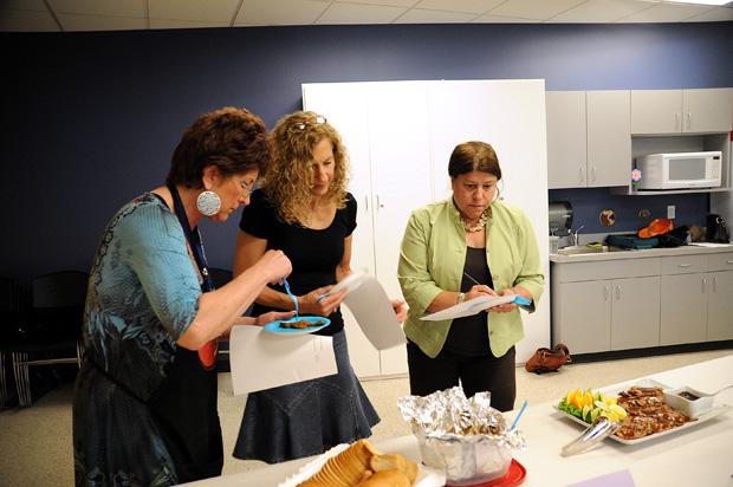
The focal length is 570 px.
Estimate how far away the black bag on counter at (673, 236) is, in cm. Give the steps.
Opposite edges: (658, 241), (689, 234)
Physical size ≈ 27.0 cm
Size in pixels = √((689 − 658)² + (241 − 234)²) = 32 px
Distance = focal length × physical size / size in pixels = 570 × 27.0 / 32 = 480.9 cm
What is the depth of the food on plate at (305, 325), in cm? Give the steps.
Opposite edges: (280, 324), (325, 324)
Physical size ≈ 11.6 cm
Size in pixels = 325 − 280 = 45 px
Distance = focal length × physical size / size in pixels = 570 × 11.6 / 45 = 146.9 cm
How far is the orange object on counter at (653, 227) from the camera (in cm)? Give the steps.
Opposite edges: (637, 232), (673, 223)
Physical size ≈ 32.3 cm
Size in pixels = √((673 − 637)² + (232 − 223)²) = 37 px
Distance = focal length × physical size / size in pixels = 570 × 32.3 / 37 = 497.6 cm
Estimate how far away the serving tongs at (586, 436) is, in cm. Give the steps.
Opposite edges: (565, 456), (612, 421)
Physical size ≈ 13.7 cm
Size in pixels = √((612 − 565)² + (456 − 421)²) = 59 px
Distance = focal length × physical size / size in pixels = 570 × 13.7 / 59 = 132.4 cm
